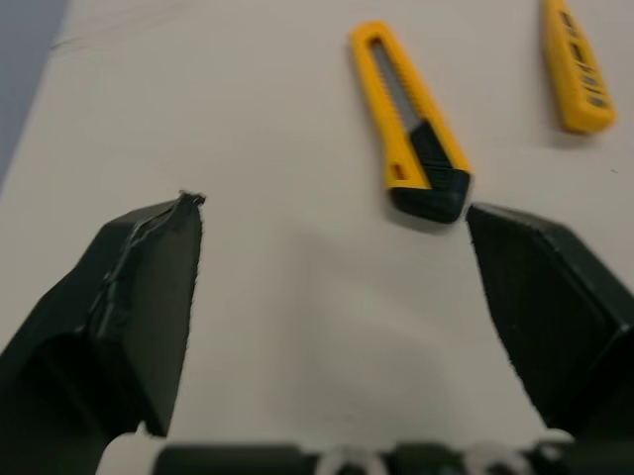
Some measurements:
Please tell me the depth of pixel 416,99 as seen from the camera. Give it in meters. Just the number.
0.193
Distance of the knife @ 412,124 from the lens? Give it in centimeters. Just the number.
18.6
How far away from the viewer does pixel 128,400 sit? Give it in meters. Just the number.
0.061
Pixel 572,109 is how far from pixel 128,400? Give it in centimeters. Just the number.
20.3
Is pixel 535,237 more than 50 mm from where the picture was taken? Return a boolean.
true
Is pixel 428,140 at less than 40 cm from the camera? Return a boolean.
true
